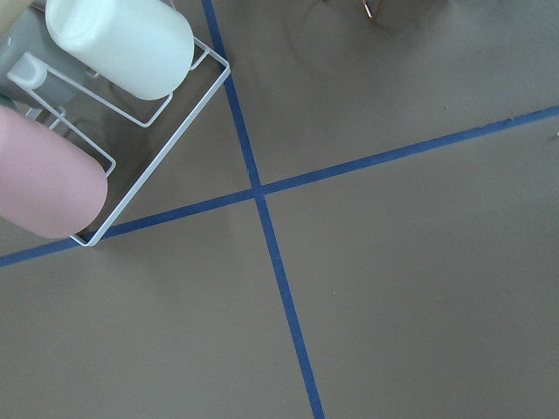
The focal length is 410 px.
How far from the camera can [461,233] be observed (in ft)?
1.310

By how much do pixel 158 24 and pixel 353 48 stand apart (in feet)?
0.688

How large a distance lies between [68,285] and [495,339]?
41.6cm

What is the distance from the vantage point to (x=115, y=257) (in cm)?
39.7

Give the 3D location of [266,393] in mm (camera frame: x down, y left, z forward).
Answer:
(172, 12, 385)

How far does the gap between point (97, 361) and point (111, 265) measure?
92mm

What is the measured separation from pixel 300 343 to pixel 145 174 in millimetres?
223

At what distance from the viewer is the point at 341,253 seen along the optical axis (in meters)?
0.398

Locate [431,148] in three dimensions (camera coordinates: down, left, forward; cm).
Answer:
(-6.3, -15.2, 40.8)

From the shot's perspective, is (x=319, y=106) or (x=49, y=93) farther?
(x=319, y=106)

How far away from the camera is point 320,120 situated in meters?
0.411

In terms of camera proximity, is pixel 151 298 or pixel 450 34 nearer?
pixel 151 298

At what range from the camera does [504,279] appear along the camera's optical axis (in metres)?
0.395

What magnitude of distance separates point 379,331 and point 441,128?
0.211 metres

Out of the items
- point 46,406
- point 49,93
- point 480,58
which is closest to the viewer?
point 49,93

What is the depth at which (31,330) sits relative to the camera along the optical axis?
0.390 meters

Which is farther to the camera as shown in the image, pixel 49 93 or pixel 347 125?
pixel 347 125

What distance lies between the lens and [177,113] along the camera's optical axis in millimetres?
410

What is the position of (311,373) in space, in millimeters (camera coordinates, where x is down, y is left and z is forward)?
(154, -30, 387)

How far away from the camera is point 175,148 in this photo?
40.8cm

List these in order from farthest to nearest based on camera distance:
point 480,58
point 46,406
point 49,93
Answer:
point 480,58
point 46,406
point 49,93

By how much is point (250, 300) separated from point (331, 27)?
29.0 cm

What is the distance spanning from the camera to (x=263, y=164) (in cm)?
40.7
